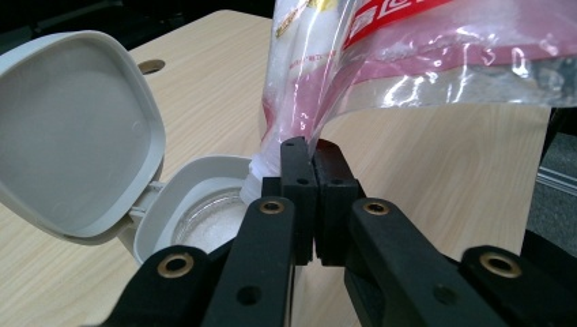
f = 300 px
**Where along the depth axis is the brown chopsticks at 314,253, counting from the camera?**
Brown chopsticks not visible

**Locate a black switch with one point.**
Not in view

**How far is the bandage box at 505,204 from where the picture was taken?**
Can't see any bandage box

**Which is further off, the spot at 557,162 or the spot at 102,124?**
The spot at 557,162

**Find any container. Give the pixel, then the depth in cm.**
206,225, 16.7 centimeters

